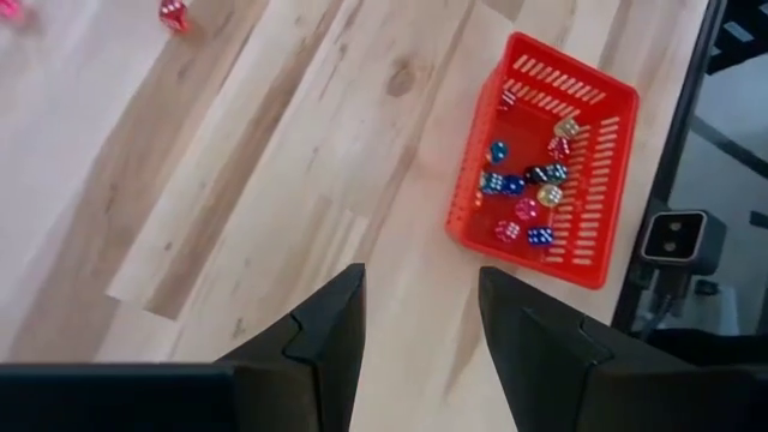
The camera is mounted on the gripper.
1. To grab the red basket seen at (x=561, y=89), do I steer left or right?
Right, no doubt.
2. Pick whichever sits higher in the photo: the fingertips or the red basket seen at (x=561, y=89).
In the photo, the red basket seen at (x=561, y=89) appears higher than the fingertips.
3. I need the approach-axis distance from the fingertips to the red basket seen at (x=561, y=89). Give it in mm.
Approximately 219 millimetres.
